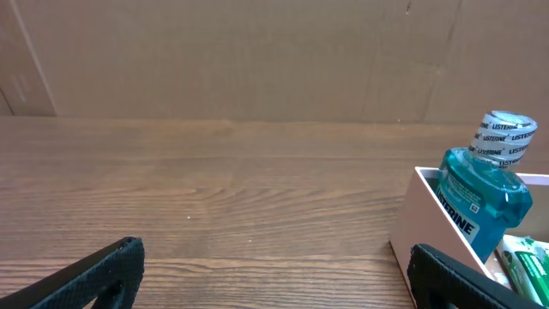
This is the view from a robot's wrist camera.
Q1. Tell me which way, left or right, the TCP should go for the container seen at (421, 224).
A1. right

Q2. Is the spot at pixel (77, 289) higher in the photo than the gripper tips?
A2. no

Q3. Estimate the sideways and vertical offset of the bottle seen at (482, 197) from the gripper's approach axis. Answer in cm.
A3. 15.7 to the right, then 4.9 down

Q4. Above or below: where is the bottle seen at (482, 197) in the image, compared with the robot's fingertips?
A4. above

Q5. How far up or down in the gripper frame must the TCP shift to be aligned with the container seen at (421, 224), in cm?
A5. 9.7 down

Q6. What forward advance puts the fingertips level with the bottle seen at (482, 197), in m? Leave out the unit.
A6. 0.103

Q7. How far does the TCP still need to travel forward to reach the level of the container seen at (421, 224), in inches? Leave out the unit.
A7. 5.2

